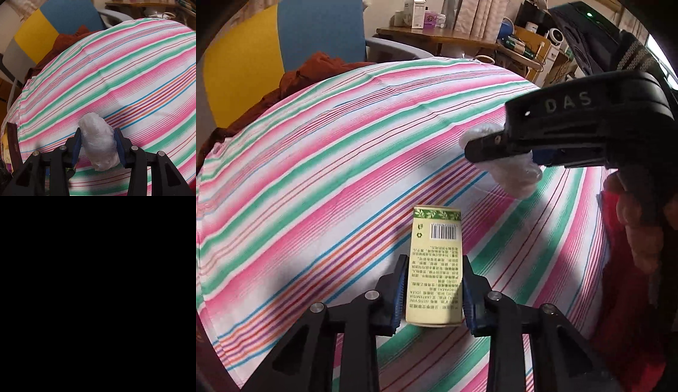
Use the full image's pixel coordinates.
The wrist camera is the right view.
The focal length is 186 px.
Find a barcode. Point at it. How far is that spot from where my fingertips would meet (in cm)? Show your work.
Where the fingertips would meet: pixel (432, 259), depth ≈ 13.1 cm
Barcode: pixel (443, 231), depth ≈ 10.7 cm
Forward = object depth - fingertip depth = 10.7 - 13.1 = -2.4 cm
Right of the fingertips ≈ 0.7 cm
Down from the fingertips ≈ -2.2 cm
Straight-line distance = √(forward² + right² + down²) = √((-2.4)² + 0.7² + (-2.2)²) = 3.3 cm
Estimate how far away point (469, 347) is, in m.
0.10
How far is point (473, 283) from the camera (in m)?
0.09
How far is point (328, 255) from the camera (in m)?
0.12
